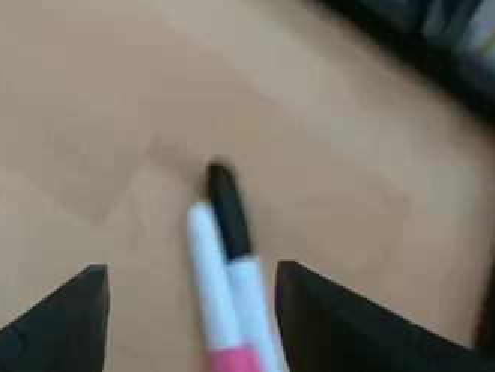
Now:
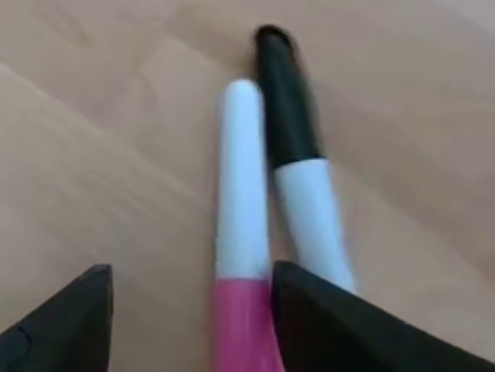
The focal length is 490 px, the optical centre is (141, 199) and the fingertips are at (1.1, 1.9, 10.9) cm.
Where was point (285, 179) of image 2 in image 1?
[235, 274]
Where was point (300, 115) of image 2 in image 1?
[241, 226]
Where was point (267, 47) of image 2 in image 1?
[219, 175]
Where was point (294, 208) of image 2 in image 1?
[240, 296]
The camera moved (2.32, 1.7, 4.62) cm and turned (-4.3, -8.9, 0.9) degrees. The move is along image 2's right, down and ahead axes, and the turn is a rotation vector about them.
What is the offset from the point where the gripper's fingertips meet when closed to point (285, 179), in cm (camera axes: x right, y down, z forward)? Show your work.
Same point in image 1: (235, 274)
Lens distortion: small
Corrected for the turn = (235, 274) rotated by (4.3, 8.9, -0.9) degrees = (317, 237)
Disparity in y = 237 - 179 = 58 px
Pixels from centre = 237 - 199 = 38 px
Depth = (focal length * move down - pixels from centre * move ahead) / disparity = (490 * 1.7 - 38 * 4.62) / 58 = (833 - 175.56) / 58 = 657.44 / 58 = 11.3 cm
Right of the camera = (x - centre x) * depth / focal length = (285 - 141) * 11.3 / 490 = 3.3 cm
Down from the camera = (y - centre y) * depth / focal length = (179 - 199) * 11.3 / 490 = -0.5 cm
From the fingertips = (right, down, depth) - fingertips = (3.3, -0.5, 11.3) - (1.1, 1.9, 10.9) = (2.2, -2.4, 0.4) cm
Between the fingers? no
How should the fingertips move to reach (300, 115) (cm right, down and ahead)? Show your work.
Same point in image 1: (241, 226)
Lens distortion: small
Corrected for the turn = (241, 226) rotated by (4.3, 8.9, -0.9) degrees = (324, 187)
Disparity in y = 187 - 115 = 72 px
Pixels from centre = 187 - 199 = -12 px
Depth = (focal length * move down - pixels from centre * move ahead) / disparity = (490 * 1.7 - (-12) * 4.62) / 72 = (833 - (-55.44)) / 72 = 888.44 / 72 = 12.3 cm
Right of the camera = (x - centre x) * depth / focal length = (300 - 141) * 12.3 / 490 = 4.0 cm
Down from the camera = (y - centre y) * depth / focal length = (115 - 199) * 12.3 / 490 = -2.1 cm
From the fingertips = (right, down, depth) - fingertips = (4.0, -2.1, 12.3) - (1.1, 1.9, 10.9) = (2.9, -4.0, 1.4) cm
Between the fingers? no
